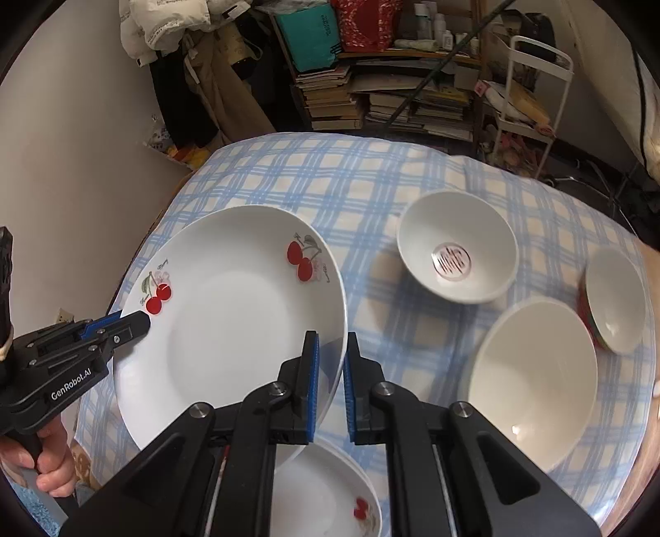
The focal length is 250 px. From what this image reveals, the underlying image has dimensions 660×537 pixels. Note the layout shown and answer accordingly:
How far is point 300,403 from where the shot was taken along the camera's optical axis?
0.07 m

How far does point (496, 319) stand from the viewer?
7.73 inches

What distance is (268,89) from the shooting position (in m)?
0.85

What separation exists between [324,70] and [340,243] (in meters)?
0.80

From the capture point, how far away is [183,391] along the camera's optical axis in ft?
0.47

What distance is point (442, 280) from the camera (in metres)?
0.23

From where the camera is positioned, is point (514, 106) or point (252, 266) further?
point (514, 106)

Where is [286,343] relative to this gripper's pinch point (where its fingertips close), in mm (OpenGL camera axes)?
(-26, -4, -16)

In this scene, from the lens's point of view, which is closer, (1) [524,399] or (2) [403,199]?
(1) [524,399]

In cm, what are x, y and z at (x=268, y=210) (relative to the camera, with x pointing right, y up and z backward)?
(-4.0, 4.2, -16.1)

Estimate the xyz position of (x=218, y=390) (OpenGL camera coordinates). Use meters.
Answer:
(-0.071, -0.074, -0.140)

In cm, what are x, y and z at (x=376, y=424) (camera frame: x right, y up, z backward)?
(1.4, -4.5, -6.6)

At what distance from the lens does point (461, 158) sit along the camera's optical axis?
0.991ft

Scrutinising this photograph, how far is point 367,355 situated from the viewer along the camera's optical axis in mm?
210

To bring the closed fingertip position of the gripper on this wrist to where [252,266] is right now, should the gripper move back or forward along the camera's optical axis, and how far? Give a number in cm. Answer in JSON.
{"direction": "forward", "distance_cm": 4.4}

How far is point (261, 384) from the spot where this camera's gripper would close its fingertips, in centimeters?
5.0

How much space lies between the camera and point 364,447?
181mm

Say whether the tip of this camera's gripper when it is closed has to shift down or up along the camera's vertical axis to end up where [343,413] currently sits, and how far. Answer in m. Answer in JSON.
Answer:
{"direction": "down", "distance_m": 0.084}

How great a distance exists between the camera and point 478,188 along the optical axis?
0.27 m

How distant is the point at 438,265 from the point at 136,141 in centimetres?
120.5

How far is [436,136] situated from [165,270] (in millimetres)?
1011

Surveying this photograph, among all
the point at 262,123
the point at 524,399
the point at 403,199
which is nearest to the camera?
the point at 524,399

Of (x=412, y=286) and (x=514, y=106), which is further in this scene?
(x=514, y=106)

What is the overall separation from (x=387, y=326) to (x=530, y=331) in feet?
0.41

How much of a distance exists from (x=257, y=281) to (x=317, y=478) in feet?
0.59

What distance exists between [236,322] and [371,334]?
11.6 cm

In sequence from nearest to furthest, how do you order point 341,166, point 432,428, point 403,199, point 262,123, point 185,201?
1. point 432,428
2. point 403,199
3. point 341,166
4. point 185,201
5. point 262,123
